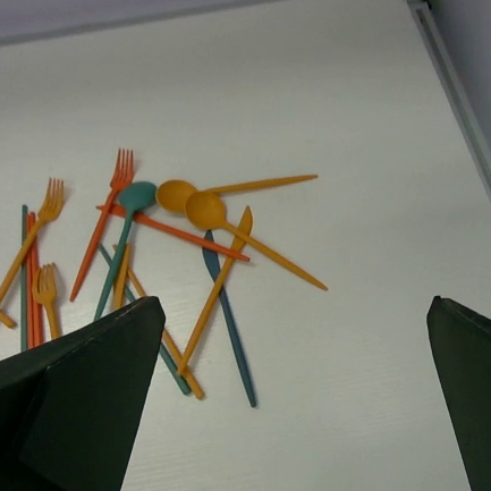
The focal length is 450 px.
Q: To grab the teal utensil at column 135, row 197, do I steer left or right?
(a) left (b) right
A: (a)
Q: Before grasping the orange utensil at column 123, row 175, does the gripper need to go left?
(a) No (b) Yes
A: (b)
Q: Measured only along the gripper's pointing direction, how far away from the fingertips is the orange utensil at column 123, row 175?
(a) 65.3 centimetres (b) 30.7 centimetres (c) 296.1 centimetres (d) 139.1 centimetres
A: (b)
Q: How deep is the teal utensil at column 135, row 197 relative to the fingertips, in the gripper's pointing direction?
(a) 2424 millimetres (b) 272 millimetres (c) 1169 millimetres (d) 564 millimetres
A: (b)
